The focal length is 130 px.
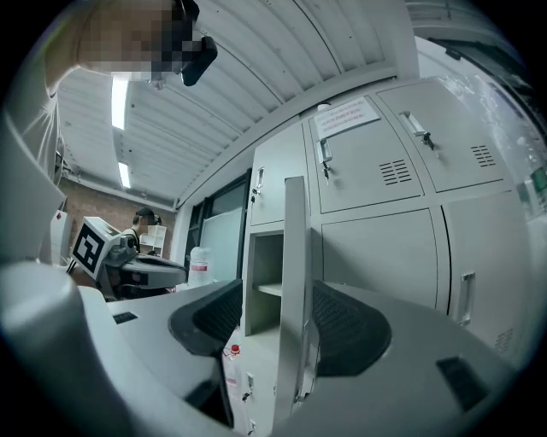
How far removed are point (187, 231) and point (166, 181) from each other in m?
1.52

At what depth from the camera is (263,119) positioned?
141.1 centimetres

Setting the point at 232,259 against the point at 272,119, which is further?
the point at 232,259

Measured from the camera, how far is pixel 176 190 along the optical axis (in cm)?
316.4

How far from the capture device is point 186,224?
339.1 cm

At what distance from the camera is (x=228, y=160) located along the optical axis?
6.200 ft

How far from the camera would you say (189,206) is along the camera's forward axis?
3.53 meters

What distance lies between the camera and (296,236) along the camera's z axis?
12.5 cm

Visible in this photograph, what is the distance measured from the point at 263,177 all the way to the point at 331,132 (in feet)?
1.05

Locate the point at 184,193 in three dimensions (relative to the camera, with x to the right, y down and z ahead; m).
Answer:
(-2.623, -0.742, 3.332)

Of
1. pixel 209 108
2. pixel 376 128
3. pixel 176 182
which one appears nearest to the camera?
pixel 376 128

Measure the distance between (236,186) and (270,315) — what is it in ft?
7.47

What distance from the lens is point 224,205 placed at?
2550mm

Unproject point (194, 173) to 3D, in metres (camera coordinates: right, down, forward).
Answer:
(-1.744, -0.991, 2.517)

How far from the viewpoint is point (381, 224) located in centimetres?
23.9

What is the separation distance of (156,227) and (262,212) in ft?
15.33

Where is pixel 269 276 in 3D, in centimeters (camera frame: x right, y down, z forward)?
(-1.8, 26.4, 56.3)

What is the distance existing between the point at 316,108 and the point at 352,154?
120.8 centimetres

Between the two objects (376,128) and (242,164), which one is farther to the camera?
(242,164)

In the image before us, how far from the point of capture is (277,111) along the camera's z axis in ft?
4.19

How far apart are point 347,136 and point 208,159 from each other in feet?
7.99

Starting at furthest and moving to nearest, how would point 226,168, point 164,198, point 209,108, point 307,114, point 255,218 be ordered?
point 164,198, point 226,168, point 209,108, point 307,114, point 255,218
